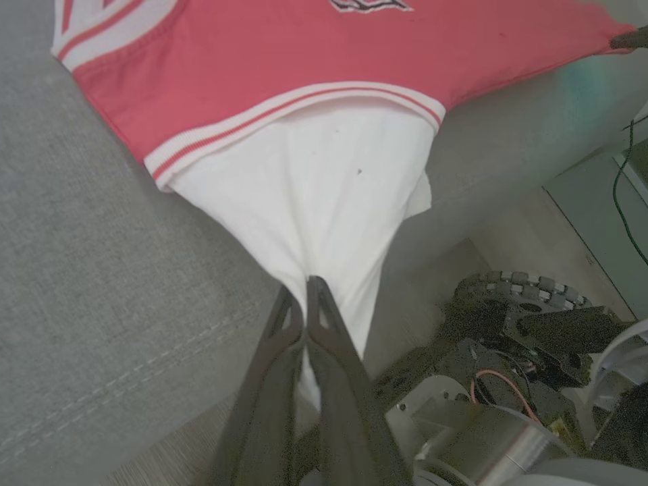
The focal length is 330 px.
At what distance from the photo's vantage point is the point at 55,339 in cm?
13.1

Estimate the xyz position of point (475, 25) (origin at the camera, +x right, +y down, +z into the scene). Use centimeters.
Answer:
(10.9, -15.7, 24.6)

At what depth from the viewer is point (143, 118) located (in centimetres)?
14.8

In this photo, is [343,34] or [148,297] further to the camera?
[343,34]

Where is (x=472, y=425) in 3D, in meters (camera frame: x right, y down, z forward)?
(0.147, 0.180, 0.322)

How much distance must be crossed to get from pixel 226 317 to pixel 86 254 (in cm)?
7.1

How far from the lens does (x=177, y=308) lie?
0.510 feet

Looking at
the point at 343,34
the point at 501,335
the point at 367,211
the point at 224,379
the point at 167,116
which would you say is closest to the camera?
the point at 367,211

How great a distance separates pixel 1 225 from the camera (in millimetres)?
128

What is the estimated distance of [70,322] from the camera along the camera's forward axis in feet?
0.441

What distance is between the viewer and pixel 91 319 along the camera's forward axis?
13.8 centimetres

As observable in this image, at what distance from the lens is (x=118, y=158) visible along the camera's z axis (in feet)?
0.498

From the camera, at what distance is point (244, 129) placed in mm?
144

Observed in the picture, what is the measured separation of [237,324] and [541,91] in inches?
13.27

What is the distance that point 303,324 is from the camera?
85mm

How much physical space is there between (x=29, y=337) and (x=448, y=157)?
0.878 feet

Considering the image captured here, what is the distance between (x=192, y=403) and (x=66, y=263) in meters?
0.091

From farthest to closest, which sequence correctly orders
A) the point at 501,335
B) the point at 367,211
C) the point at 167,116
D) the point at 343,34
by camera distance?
1. the point at 501,335
2. the point at 343,34
3. the point at 167,116
4. the point at 367,211

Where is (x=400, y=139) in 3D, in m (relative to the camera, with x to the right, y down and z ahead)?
(0.034, -0.047, 0.153)

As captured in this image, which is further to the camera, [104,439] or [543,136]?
[543,136]

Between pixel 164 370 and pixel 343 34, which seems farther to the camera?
pixel 343 34

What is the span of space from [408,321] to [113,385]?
519mm

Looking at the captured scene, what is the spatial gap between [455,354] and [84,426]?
43.1cm
